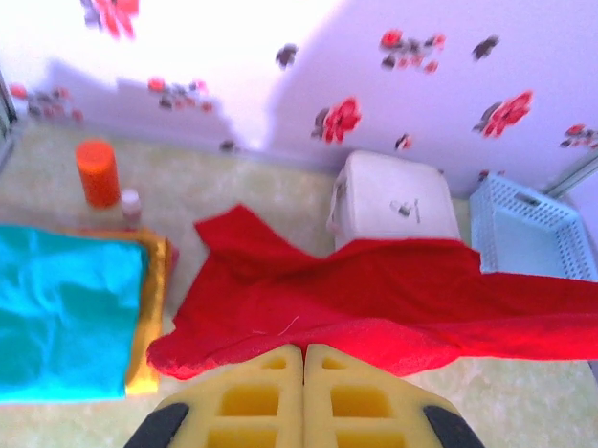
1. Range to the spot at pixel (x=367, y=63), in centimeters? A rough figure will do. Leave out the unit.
64
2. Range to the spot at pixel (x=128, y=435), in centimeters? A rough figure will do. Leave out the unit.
46
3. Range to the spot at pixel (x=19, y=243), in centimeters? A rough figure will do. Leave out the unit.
44
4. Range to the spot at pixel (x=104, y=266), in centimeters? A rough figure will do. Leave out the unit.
47
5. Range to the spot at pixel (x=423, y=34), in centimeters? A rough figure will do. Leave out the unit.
60
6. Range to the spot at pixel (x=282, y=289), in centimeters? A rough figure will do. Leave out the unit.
58
